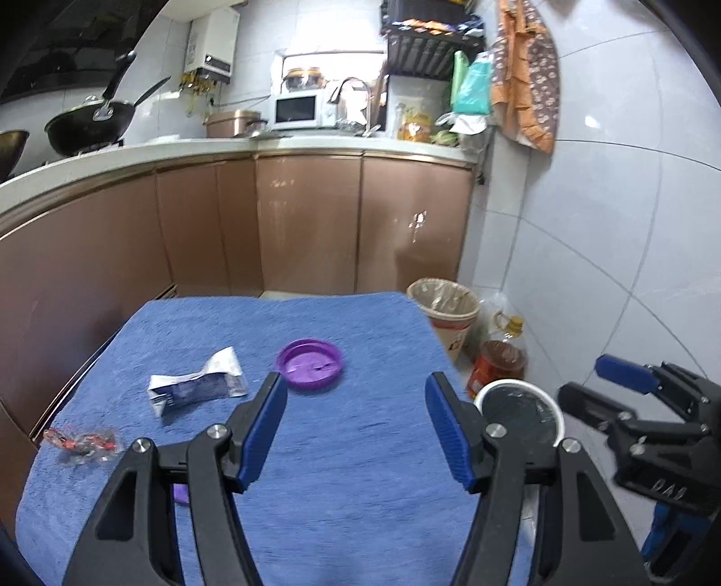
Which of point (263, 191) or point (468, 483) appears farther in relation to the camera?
point (263, 191)

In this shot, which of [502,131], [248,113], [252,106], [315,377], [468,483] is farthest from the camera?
[252,106]

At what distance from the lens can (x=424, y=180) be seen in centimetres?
101.7

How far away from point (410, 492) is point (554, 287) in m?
0.71

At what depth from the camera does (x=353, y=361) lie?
1.275 feet

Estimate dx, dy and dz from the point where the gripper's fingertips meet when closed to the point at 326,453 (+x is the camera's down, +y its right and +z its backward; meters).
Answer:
(0.123, -0.032, -0.130)

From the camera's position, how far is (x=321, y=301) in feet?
1.71

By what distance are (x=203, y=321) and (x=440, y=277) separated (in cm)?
104.2

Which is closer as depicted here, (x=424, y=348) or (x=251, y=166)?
(x=424, y=348)

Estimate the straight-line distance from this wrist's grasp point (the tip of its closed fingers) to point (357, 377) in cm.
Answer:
23.9

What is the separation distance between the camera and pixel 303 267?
4.151ft

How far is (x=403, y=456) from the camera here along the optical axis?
25.9cm

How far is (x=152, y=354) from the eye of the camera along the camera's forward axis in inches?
14.04

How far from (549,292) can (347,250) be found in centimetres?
83.3

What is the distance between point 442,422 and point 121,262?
67.0 centimetres

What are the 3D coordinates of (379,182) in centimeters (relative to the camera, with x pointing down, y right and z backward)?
(-48.7, 9.1, -104.3)

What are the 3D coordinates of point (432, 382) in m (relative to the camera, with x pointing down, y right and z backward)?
(0.032, 0.031, -0.108)

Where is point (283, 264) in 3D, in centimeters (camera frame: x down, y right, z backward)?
(-18.3, -34.8, -126.9)

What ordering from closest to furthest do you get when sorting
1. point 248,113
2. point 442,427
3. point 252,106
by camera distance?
point 442,427
point 248,113
point 252,106

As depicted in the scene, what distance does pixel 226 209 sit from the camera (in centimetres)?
88.1

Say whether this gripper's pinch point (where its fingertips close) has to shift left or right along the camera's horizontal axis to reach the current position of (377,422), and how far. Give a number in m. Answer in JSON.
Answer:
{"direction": "right", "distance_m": 0.024}

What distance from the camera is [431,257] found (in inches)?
46.72

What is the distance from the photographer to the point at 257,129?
1004mm

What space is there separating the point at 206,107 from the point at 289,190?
39.45 inches

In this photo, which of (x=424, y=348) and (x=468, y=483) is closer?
(x=468, y=483)

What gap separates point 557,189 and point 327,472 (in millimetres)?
883

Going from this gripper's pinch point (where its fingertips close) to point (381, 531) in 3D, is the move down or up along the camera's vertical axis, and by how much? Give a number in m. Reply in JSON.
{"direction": "down", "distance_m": 0.169}
